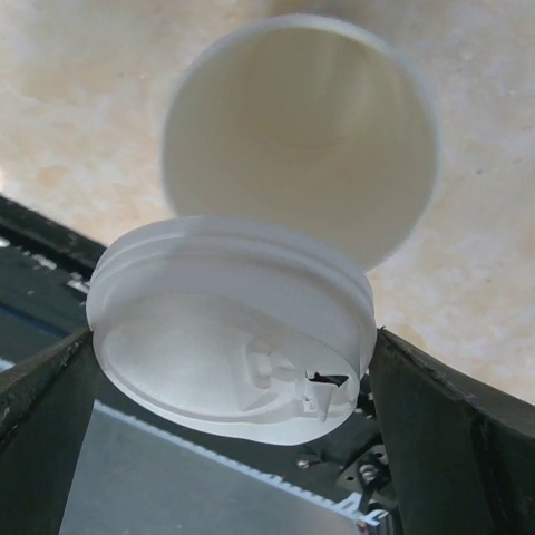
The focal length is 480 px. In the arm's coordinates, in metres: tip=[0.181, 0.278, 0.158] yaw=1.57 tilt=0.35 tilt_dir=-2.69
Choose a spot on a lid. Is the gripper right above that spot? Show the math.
Lid: pixel (220, 334)
Going straight down, the gripper lands at: (233, 337)
Offset right in the picture ≈ 0.001 m
Offset up in the picture ≈ 0.018 m
Picture right, in the arm's axes = (cos(yaw), sin(yaw)) = (cos(1.57), sin(1.57)) = (0.001, 1.000)
Picture up, in the arm's axes = (-sin(yaw), cos(yaw)) = (-1.000, 0.001)
Move = offset right · picture right + offset up · picture up = 0.001 · (0.001, 1.000) + 0.018 · (-1.000, 0.001) = (-0.018, 0.001) m
Target = tip + move = (0.181, 0.278) + (-0.018, 0.001) = (0.163, 0.279) m
Distance to move = √((-0.018)² + 0.001²) = 0.018 m
Lined up (within 0.02 m)? 0.018 < 0.02, so yes
